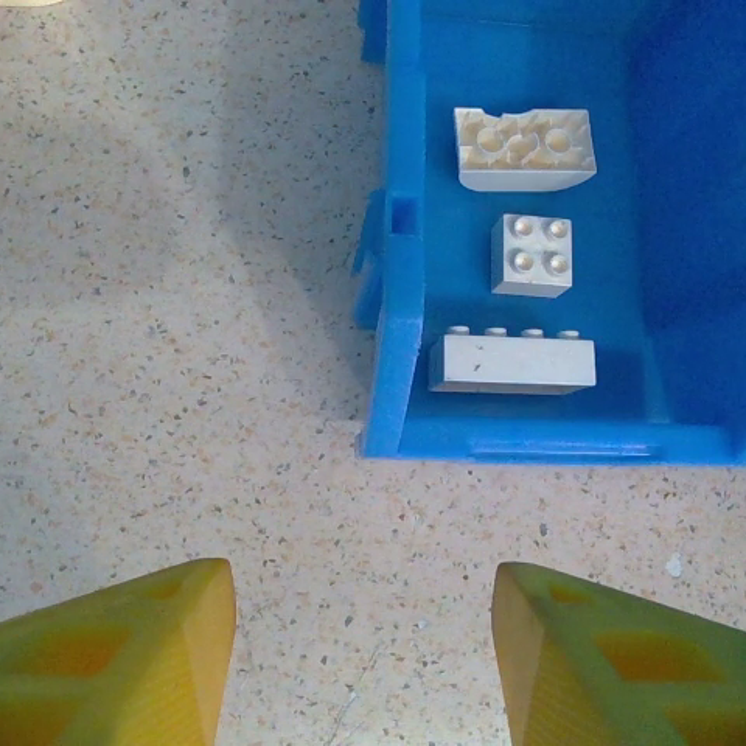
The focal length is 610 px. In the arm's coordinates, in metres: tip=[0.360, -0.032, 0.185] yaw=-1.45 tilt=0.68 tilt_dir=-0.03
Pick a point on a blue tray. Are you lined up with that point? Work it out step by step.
Blue tray: pixel (712, 291)
Spot straight below the gripper: (316, 530)
Offset right in the picture ~ 0.157 m
Offset up in the picture ~ 0.096 m
Picture right, in the arm's axes = (cos(yaw), sin(yaw)) = (cos(-1.45), sin(-1.45)) = (0.121, -0.993)
Picture up, in the arm's axes = (-sin(yaw), cos(yaw)) = (0.993, 0.121)
Move = offset right * picture right + offset up * picture up = 0.157 * (0.121, -0.993) + 0.096 * (0.993, 0.121) = (0.114, -0.144) m
New position = tip + move = (0.360, -0.032) + (0.114, -0.144) = (0.474, -0.176) m
Distance to move = sqrt(0.114**2 + (-0.144)**2) = 0.184 m
Lined up (within 0.02 m)? 0.184 >= 0.02, so no
